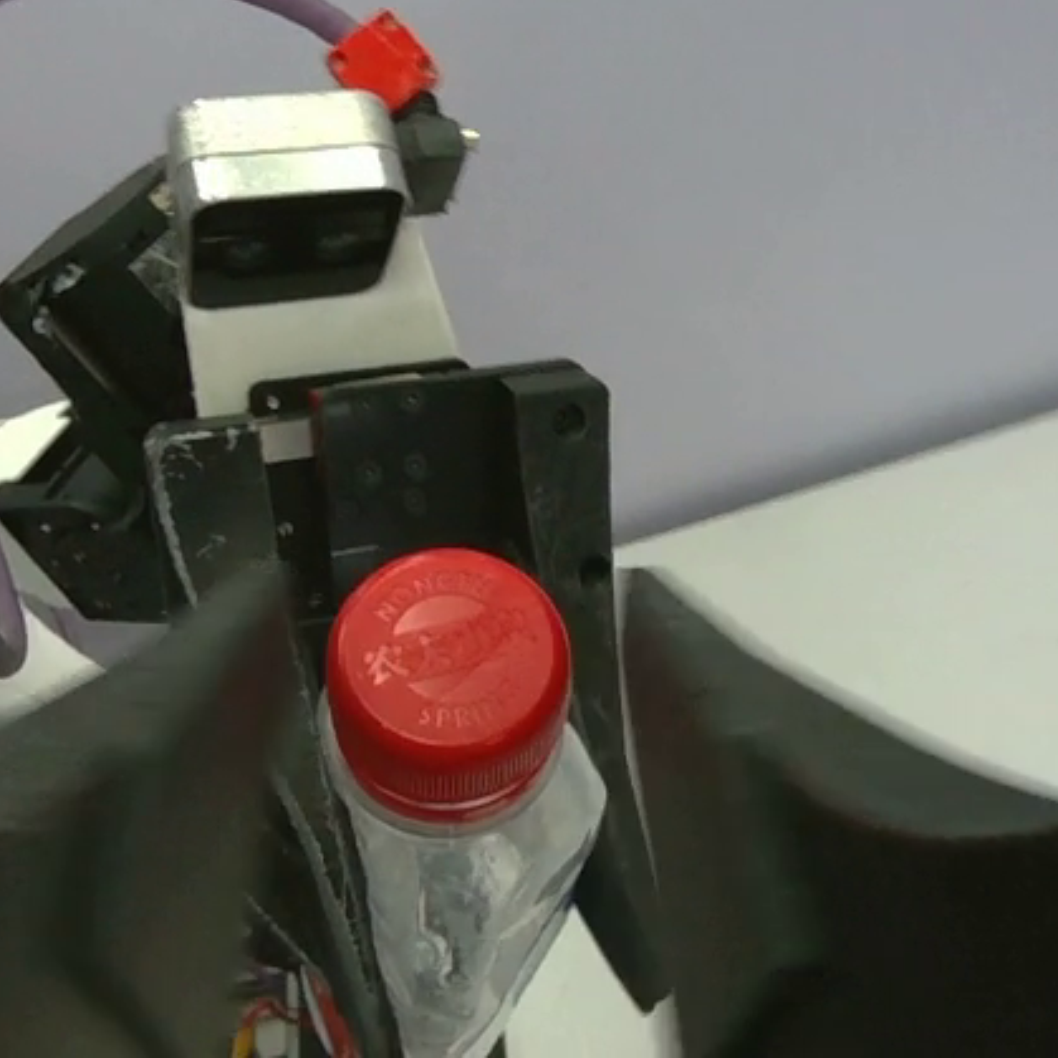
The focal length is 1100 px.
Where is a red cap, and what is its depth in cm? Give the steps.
Position in the image: (445, 677)
Endpoints: (448, 549), (448, 819)
Apparent span = 819 − 549 = 270 px
Physical span ≈ 3.5 cm
Depth = focal length × physical span / apparent span = 1100 × 3.5 / 270 = 14.3 cm
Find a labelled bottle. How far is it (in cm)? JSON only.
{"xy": [468, 781], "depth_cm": 13.6}
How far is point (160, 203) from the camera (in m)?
0.28
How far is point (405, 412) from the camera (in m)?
0.23
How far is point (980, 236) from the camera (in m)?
0.75
